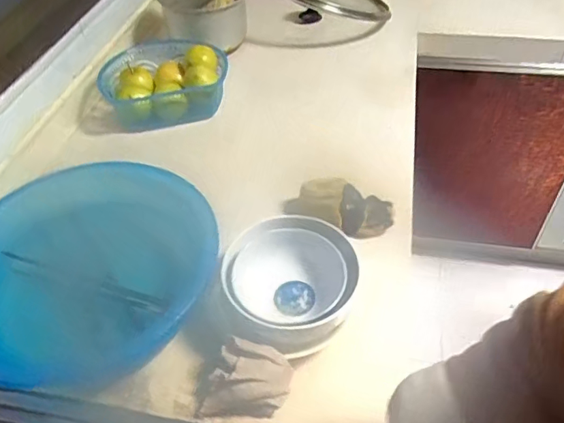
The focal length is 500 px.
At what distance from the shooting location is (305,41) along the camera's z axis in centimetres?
110.6

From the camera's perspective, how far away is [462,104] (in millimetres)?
1217

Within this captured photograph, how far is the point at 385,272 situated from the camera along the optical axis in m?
1.678

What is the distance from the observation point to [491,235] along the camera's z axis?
1.515 meters

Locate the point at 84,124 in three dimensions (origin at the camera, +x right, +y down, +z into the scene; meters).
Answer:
(-0.349, -0.153, 0.883)

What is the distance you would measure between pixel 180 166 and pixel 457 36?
635 millimetres

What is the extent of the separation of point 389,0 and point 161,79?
58.6 cm

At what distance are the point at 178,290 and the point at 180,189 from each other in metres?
0.126

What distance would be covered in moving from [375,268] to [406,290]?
14.3 centimetres

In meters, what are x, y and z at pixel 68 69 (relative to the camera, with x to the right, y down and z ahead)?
(-0.380, -0.251, 0.890)

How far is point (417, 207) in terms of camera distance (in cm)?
151.5

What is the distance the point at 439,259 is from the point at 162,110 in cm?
111.8

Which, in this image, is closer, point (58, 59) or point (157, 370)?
point (157, 370)

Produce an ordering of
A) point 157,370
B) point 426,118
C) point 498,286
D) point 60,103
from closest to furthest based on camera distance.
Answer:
point 157,370 < point 60,103 < point 426,118 < point 498,286

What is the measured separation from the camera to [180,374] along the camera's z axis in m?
0.549

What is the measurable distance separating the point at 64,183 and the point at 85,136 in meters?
0.279

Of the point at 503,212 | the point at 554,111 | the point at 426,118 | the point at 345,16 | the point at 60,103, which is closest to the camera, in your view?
the point at 60,103

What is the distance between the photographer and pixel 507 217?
1438 mm

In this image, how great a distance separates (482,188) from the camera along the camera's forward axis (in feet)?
4.508

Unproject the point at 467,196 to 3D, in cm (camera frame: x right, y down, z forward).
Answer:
(52.5, -4.1, 141.5)

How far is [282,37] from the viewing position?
111.5 cm

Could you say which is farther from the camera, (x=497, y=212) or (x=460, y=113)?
(x=497, y=212)
